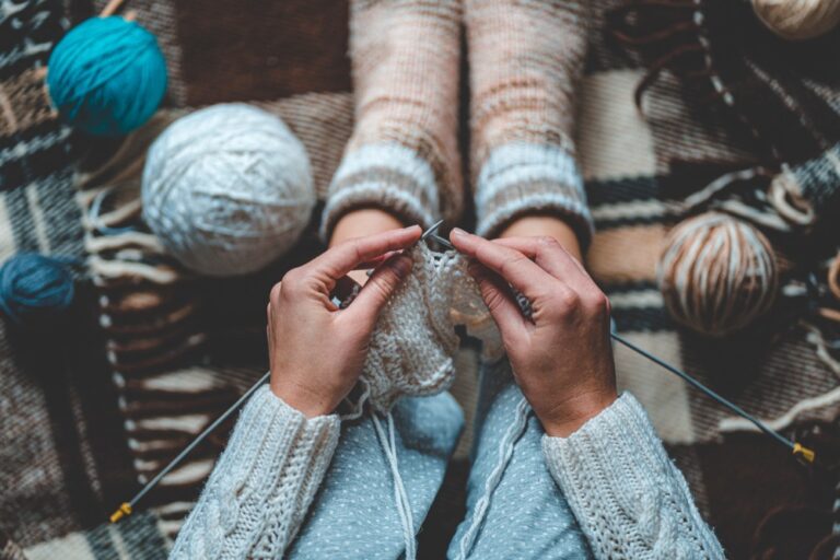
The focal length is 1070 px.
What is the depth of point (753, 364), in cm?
90.1
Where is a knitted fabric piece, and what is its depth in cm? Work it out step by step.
Location: (424, 328)
Edge pixels: (378, 409), (464, 258)
Size in the image = √((464 - 378)² + (409 - 258)²) = 174 px
True size ≈ 12.3 cm
Distance from the camera = focal length × true size / size in the image = 1070 × 12.3 / 174 = 75.6 cm
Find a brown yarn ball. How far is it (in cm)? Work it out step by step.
Location: (718, 273)
Edge pixels: (683, 221), (749, 323)
Size in the image = √((749 - 683)² + (323 - 221)²) = 121 px
True size ≈ 9.6 cm
Distance from the camera = focal length × true size / size in the image = 1070 × 9.6 / 121 = 84.9 cm
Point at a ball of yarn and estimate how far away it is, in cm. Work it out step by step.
Location: (228, 188)
Edge pixels: (153, 230), (302, 147)
Size in the image = √((302 - 153)² + (230 - 147)²) = 171 px
True size ≈ 13.2 cm
Distance from the camera = focal length × true size / size in the image = 1070 × 13.2 / 171 = 82.6 cm
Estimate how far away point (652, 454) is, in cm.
70.8
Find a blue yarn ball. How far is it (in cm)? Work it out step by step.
Location: (107, 76)
Edge pixels: (59, 111), (156, 41)
Size in the image = √((156 - 59)² + (111 - 41)²) = 120 px
True size ≈ 9.4 cm
Distance from the camera = focal length × true size / size in the image = 1070 × 9.4 / 120 = 83.8 cm
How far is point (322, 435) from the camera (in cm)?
71.3
